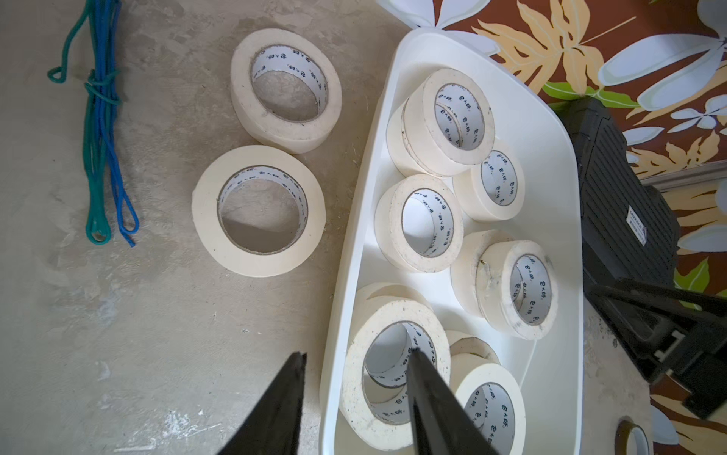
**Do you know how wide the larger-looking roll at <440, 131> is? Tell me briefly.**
Side to side, the width of the larger-looking roll at <440, 131> is about 14 cm.

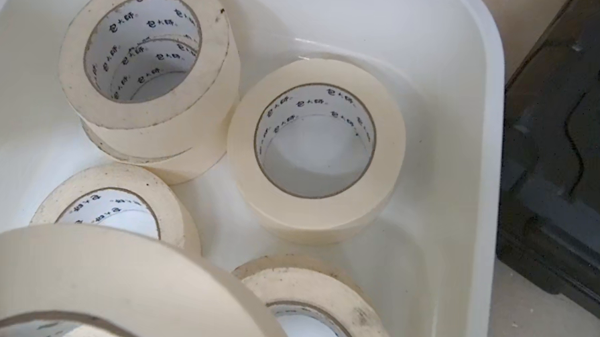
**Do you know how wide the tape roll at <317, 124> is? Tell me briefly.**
Side to side, the width of the tape roll at <317, 124> is about 12 cm.

